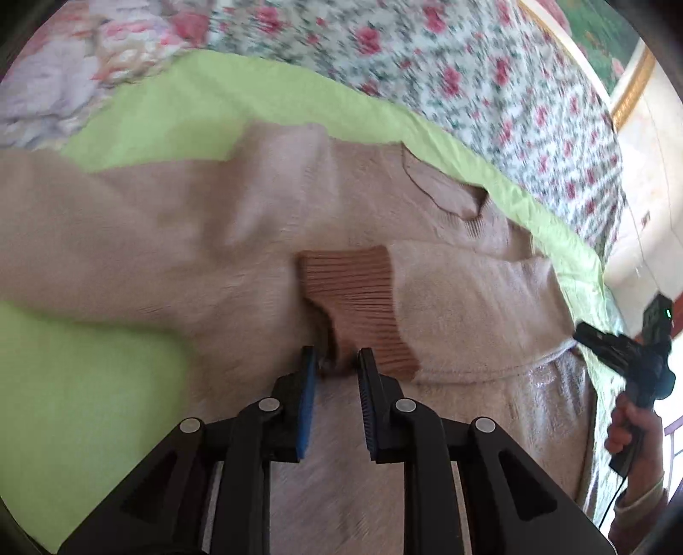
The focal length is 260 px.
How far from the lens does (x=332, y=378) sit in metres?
0.134

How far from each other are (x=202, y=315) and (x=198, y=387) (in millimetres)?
36

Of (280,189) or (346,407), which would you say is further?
(280,189)

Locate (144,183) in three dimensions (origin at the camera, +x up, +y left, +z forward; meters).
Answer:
(0.076, 0.141, 0.146)

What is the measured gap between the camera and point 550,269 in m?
0.327

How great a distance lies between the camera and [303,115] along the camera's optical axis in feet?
0.833

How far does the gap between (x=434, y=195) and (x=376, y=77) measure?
0.216 meters

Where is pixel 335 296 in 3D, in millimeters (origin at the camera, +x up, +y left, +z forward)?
(-6, 0, 148)

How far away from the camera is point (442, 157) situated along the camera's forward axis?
328 mm

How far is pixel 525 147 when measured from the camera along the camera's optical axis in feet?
1.175

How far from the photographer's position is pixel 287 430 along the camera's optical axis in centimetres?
6.9

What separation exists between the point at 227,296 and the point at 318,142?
15.8cm

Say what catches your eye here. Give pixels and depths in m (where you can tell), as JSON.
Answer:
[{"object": "light green sheet", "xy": [86, 384]}, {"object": "floral bedspread", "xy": [470, 64]}, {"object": "beige knit sweater", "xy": [214, 222], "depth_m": 0.149}]

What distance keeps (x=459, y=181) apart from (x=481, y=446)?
357 millimetres

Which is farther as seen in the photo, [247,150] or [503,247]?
[503,247]

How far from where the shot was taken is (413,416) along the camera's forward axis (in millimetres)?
70

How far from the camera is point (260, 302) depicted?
0.132m

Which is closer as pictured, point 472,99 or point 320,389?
point 320,389
